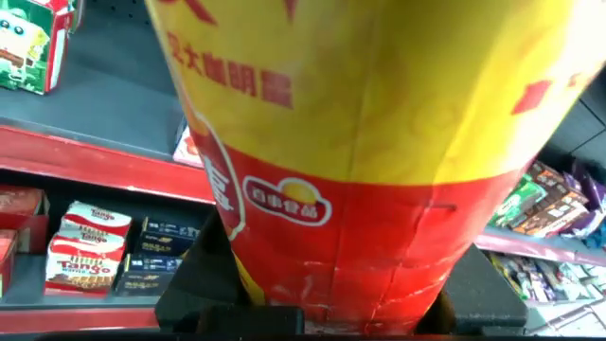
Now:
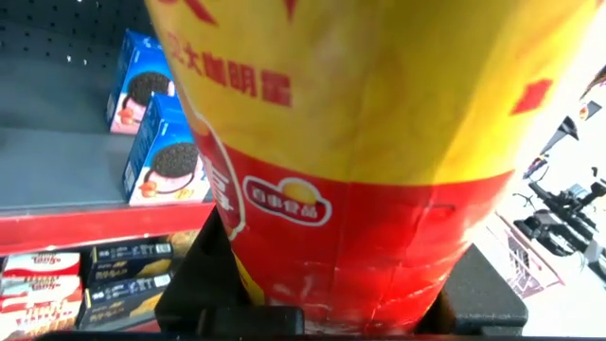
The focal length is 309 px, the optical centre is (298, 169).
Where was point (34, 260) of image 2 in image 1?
[93, 212]
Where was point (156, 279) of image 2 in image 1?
hidden
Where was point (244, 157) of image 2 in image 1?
on the gripper
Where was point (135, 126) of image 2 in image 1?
hidden
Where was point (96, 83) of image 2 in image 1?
hidden
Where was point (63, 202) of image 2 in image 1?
[113, 136]
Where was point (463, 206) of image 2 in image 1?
on the gripper
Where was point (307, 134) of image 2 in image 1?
moved
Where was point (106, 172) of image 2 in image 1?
[162, 124]
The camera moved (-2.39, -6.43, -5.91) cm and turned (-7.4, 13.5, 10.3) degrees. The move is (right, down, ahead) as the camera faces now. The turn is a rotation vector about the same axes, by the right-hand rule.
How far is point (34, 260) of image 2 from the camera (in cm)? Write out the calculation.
Match in image 1: (93, 212)
Lens distortion: small
Corrected for the turn = (93, 212) rotated by (7.4, -13.5, -10.3) degrees = (-17, 227)
Shift in x = -17 - 34 = -51 px
Pixels from centre = -17 - 298 = -315 px
Depth = (focal length · move right - pixels from centre · move ahead) / shift = (309 · (-2.39) - (-315) · (-5.91)) / (-51) = (-738.51 - 1861.65) / (-51) = -2600.16 / (-51) = 51.0 cm
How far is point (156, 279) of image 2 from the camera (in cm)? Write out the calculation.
Match in image 1: hidden, so can't triangulate
Depth by eye ≈ 61.8 cm
